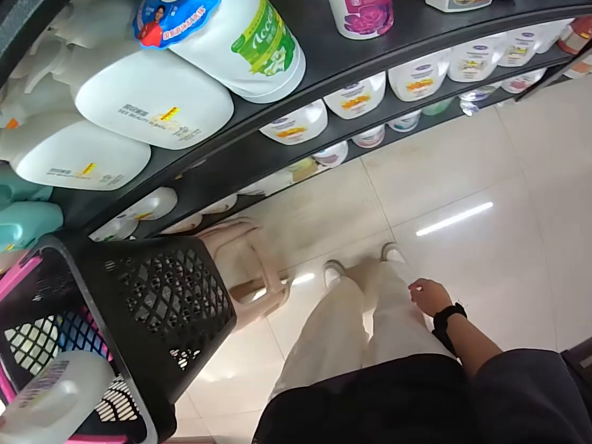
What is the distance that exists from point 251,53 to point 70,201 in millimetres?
443

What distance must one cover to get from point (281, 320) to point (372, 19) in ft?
3.962

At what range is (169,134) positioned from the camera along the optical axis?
34.8 cm

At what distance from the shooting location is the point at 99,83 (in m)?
0.232

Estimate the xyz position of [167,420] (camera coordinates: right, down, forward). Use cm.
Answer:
(-18.4, 29.0, 39.1)

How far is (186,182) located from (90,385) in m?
0.576

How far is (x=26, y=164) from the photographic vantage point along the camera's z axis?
10.71 inches

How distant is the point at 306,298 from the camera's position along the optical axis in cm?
129.9

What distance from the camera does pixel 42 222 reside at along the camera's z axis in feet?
1.458

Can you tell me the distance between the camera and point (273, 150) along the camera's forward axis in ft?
2.477

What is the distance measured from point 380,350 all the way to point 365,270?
720 millimetres

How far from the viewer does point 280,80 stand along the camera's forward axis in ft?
1.092

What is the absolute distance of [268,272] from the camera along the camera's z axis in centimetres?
118.5

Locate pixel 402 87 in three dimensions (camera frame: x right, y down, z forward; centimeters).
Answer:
(22.0, -27.3, 60.3)

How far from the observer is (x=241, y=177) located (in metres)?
0.793

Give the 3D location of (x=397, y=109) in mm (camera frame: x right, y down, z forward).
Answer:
(233, -257, 693)
